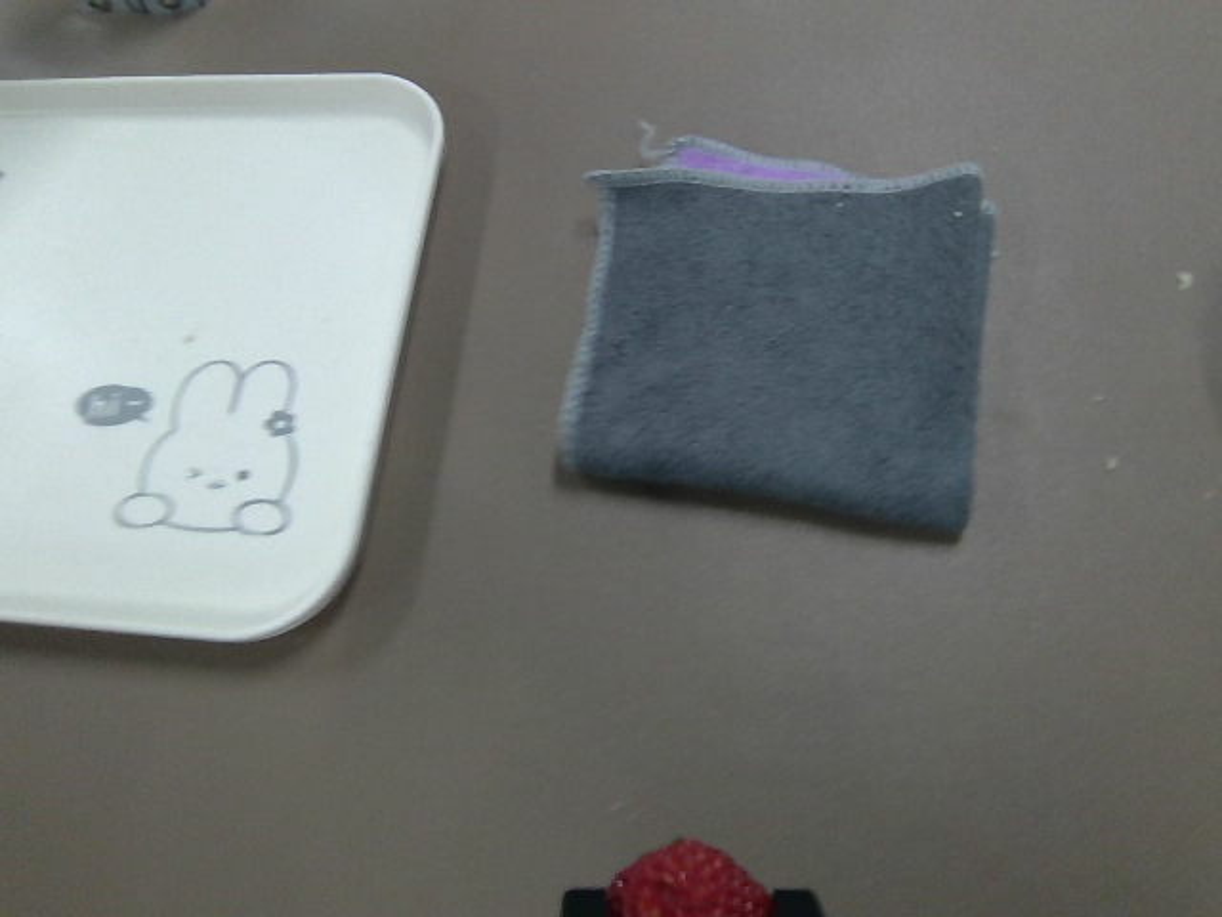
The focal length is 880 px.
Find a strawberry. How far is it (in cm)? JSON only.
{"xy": [680, 879], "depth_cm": 13.9}
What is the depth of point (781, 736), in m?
0.239
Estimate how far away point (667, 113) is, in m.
0.334
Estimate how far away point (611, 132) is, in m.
0.333
